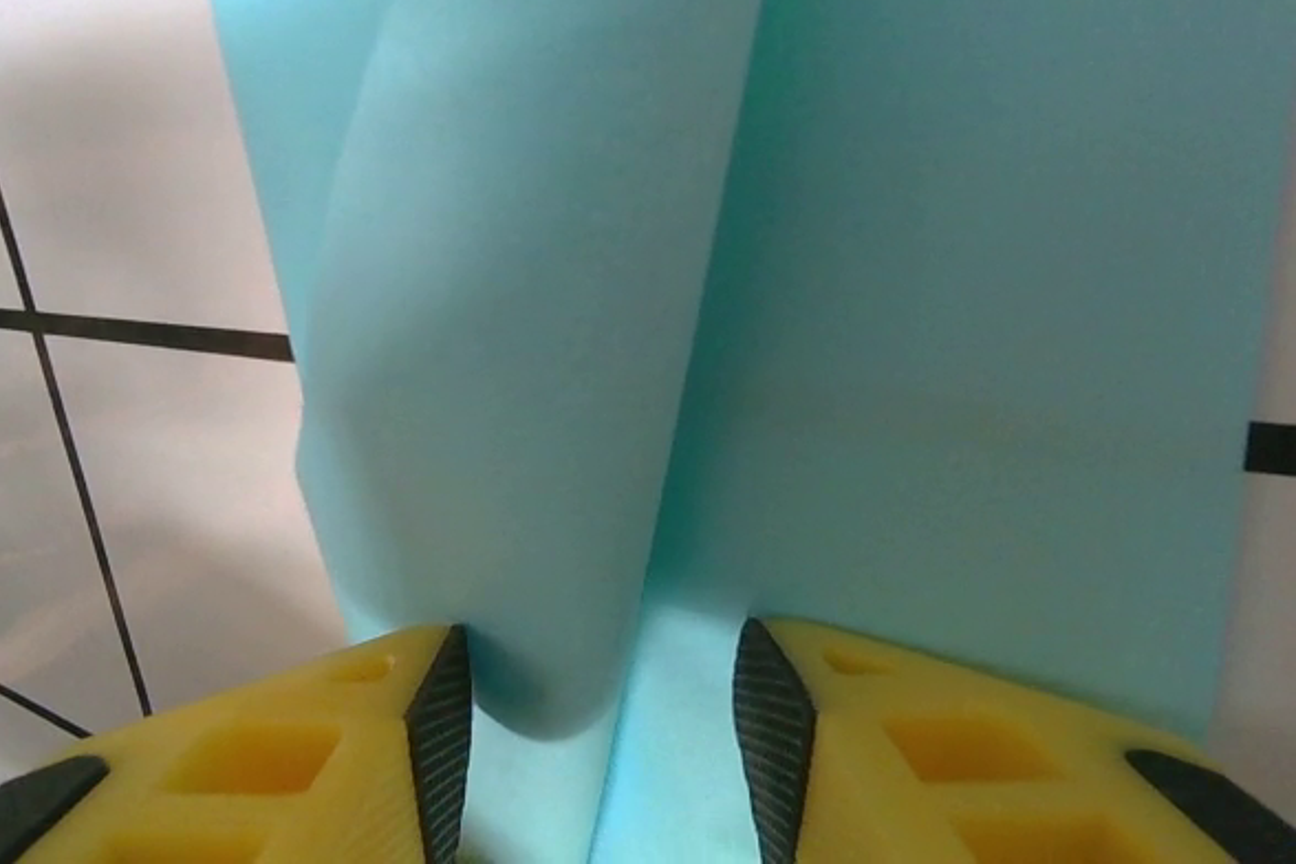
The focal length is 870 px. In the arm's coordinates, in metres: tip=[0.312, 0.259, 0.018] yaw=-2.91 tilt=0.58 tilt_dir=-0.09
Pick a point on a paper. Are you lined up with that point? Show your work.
Paper: pixel (988, 247)
Going straight down, the gripper lands at: (626, 647)
Offset right in the image ~ 0.032 m
Offset up in the image ~ 0.047 m
Image right, in the arm's axes = (cos(yaw), sin(yaw)) = (cos(-2.91), sin(-2.91)) = (-0.973, -0.230)
Image up, in the arm's axes = (-sin(yaw), cos(yaw)) = (0.230, -0.973)
Move = offset right * image right + offset up * image up = 0.032 * (-0.973, -0.230) + 0.047 * (0.230, -0.973) = (-0.020, -0.053) m
New position = tip + move = (0.312, 0.259) + (-0.020, -0.053) = (0.292, 0.206) m
Length of the move = sqrt((-0.020)**2 + (-0.053)**2) = 0.057 m
Lined up (within 0.02 m)? 0.057 >= 0.02, so no
